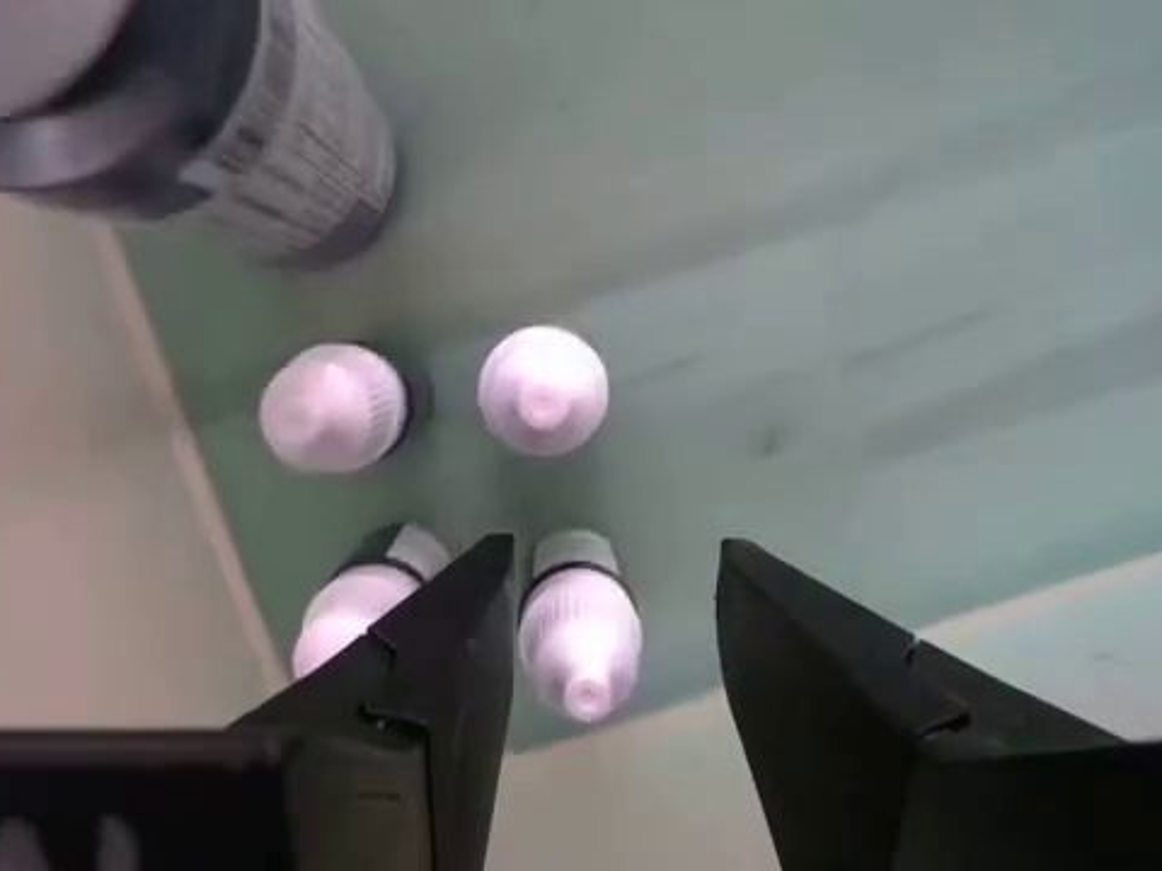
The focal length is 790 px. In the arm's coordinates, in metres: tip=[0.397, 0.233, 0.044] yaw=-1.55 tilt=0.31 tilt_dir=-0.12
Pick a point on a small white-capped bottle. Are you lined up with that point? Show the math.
Small white-capped bottle: at (543, 390)
Spot straight below the gripper: (628, 576)
Error right in the image ≈ -0.012 m
Error up in the image ≈ 0.026 m
Image right, in the arm's axes = (cos(yaw), sin(yaw)) = (cos(-1.55), sin(-1.55)) = (0.021, -1.000)
Image up, in the arm's axes = (-sin(yaw), cos(yaw)) = (1.000, 0.021)
Move = error right · image right + error up · image up = -0.012 · (0.021, -1.000) + 0.026 · (1.000, 0.021) = (0.026, 0.013) m
Goal = tip + move = (0.397, 0.233) + (0.026, 0.013) = (0.423, 0.246) m
Distance to move = √(0.026² + 0.013²) = 0.029 m
Lined up (within 0.02 m)? 0.029 ≥ 0.02, so no
